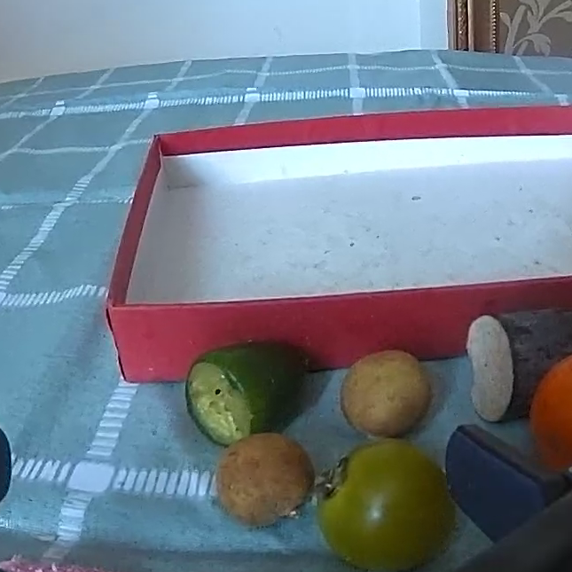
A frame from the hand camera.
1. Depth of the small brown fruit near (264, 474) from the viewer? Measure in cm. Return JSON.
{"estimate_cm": 17.2}
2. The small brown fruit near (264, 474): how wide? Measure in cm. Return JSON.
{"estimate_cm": 2.7}
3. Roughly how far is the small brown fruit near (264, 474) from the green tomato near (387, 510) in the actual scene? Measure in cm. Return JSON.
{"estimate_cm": 3.7}
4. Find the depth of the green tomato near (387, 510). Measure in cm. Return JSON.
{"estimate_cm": 15.0}
